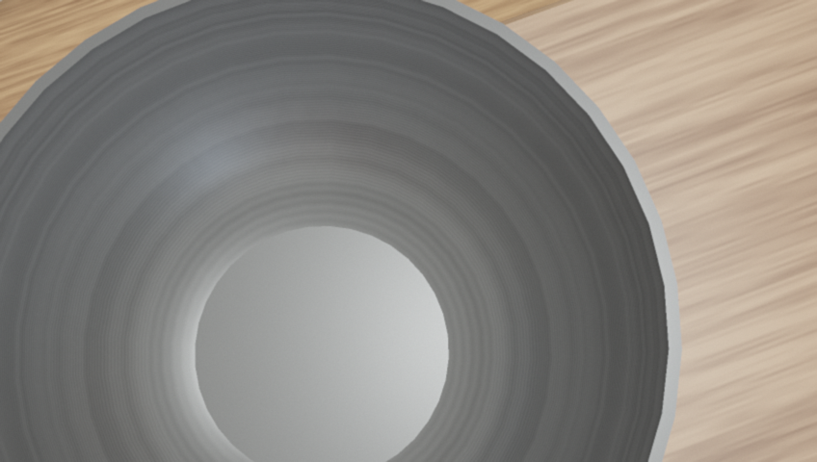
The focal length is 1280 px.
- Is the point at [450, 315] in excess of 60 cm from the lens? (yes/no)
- No.
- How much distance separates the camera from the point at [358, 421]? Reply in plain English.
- That's 35.4 cm.
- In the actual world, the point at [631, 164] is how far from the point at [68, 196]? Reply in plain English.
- That's roughly 14.5 cm.
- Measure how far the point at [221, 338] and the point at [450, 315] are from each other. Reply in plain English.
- ~6.4 cm
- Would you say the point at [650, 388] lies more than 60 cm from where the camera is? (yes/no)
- No.
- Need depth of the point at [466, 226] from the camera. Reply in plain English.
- Around 35.6 cm.
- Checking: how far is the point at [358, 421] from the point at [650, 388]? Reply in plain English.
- Roughly 9.0 cm.
